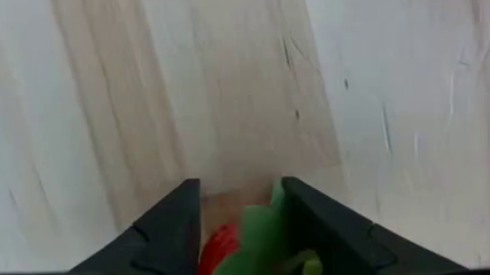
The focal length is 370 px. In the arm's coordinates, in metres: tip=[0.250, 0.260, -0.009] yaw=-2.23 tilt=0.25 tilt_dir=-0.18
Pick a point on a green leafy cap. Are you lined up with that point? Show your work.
Green leafy cap: at (249, 267)
Where the gripper would land: (248, 197)
Offset right in the picture ≈ 0.002 m
Offset up in the picture ≈ -0.010 m
Picture right, in the arm's axes = (cos(yaw), sin(yaw)) = (cos(-2.23), sin(-2.23)) = (-0.612, -0.790)
Picture up, in the arm's axes = (-sin(yaw), cos(yaw)) = (0.790, -0.612)
Move = offset right · picture right + offset up · picture up = 0.002 · (-0.612, -0.790) + (-0.010) · (0.790, -0.612) = (-0.009, 0.005) m
Goal = tip + move = (0.250, 0.260) + (-0.009, 0.005) = (0.241, 0.265) m
Distance to move = √((-0.009)² + 0.005²) = 0.010 m
Lined up (within 0.02 m)? 0.010 < 0.02, so yes
